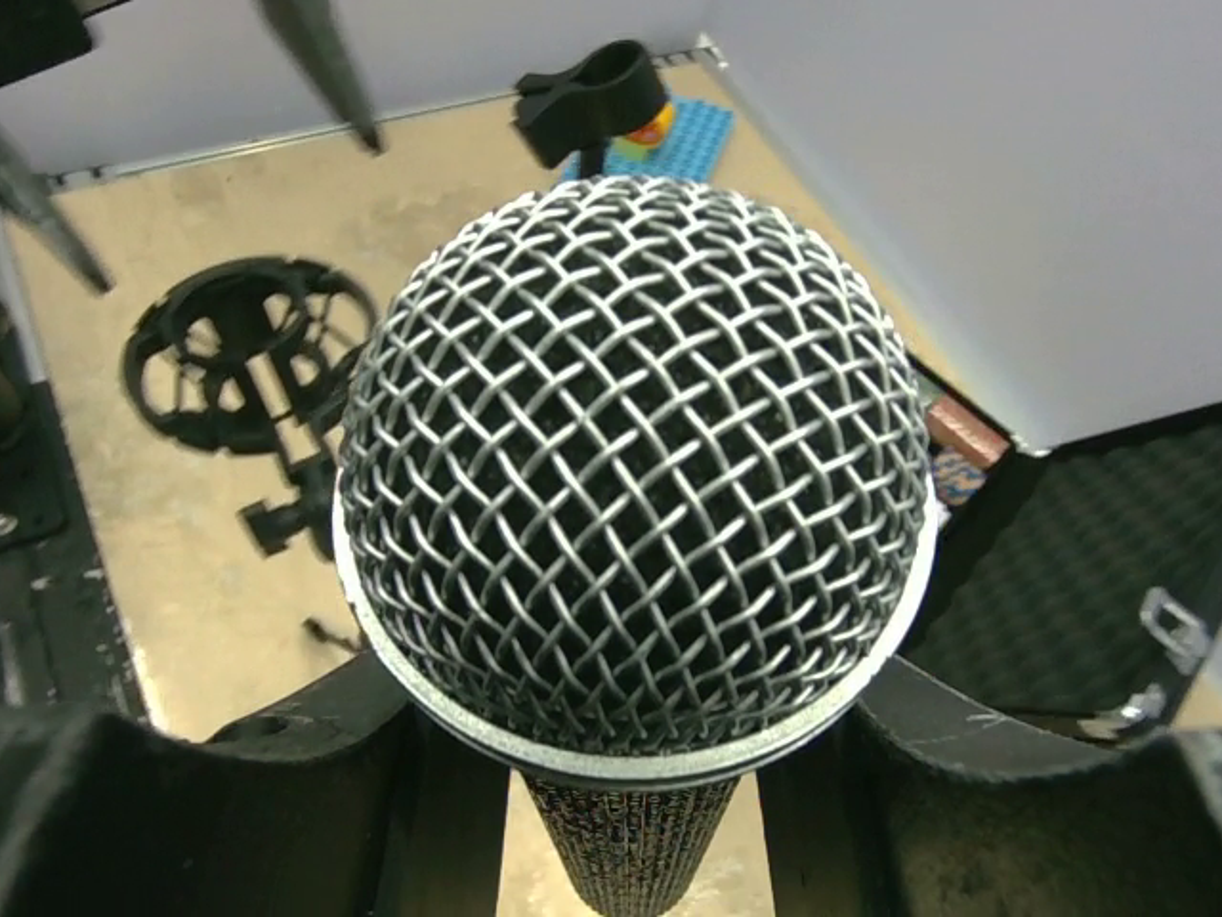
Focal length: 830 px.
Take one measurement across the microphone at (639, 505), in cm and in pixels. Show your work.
Actual size ~ 5.5 cm
Endpoints: (413, 698), (877, 304)
Size in the image = sqrt((877 - 413)**2 + (698 - 304)**2) = 609 px
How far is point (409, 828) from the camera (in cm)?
7.7
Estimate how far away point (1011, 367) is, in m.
0.754
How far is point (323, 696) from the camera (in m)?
0.087
